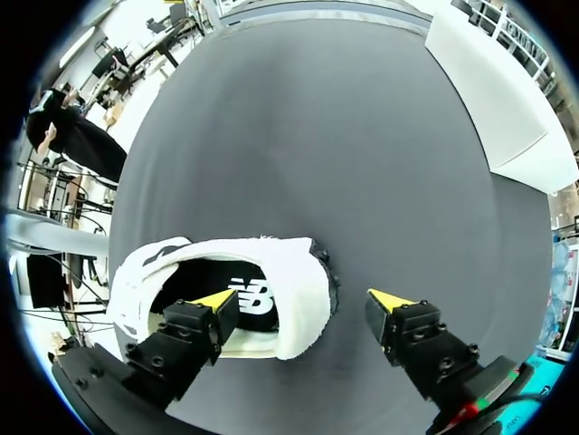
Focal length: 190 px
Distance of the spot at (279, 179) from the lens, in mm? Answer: 203 mm
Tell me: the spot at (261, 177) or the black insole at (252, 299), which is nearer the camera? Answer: the black insole at (252, 299)
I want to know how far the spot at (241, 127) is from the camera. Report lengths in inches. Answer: 8.8 in
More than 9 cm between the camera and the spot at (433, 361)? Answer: no
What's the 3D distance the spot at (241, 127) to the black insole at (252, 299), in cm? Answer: 21.3 cm
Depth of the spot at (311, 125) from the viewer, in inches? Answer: 8.4 in
